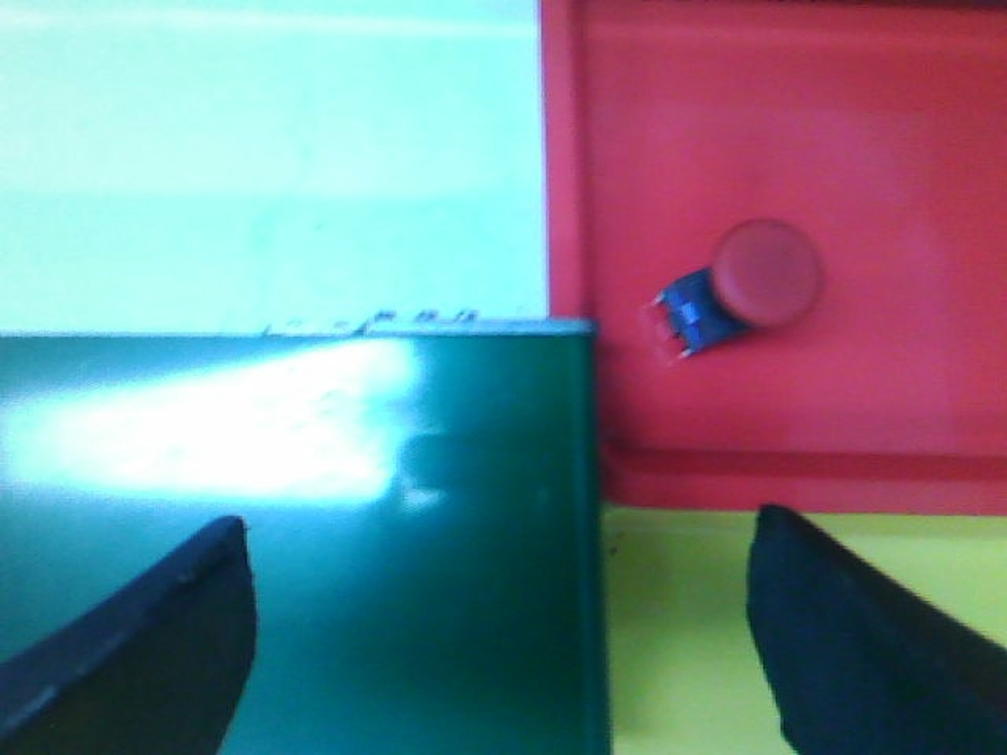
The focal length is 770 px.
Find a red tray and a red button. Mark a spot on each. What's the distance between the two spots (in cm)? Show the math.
Red tray: pixel (844, 121), depth ≈ 35.3 cm
Red button: pixel (767, 266), depth ≈ 26.1 cm
Difference in the image plane ≈ 10.0 cm
Depth difference = 35.3 - 26.1 = 9.2 cm
Straight-line distance = √(difference in the image plane² + depth difference²) = √(10.0² + 9.2²) = 13.6 cm
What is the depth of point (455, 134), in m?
0.35
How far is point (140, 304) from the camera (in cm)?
32.8
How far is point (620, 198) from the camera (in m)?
0.34
